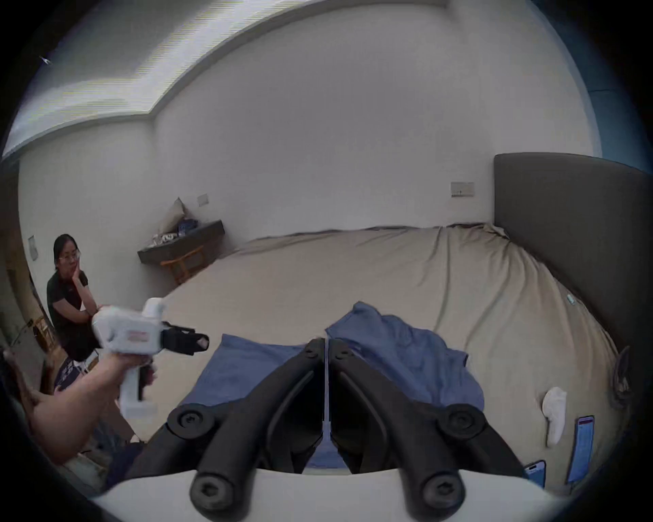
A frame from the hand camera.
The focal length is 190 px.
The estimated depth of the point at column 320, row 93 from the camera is 99.0 cm.
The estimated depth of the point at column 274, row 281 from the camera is 85.4 cm.
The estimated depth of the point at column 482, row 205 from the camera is 101.1 cm.
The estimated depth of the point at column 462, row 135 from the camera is 86.0 cm.
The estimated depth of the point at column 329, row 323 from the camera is 54.9 cm.
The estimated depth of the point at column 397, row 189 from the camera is 116.5 cm.
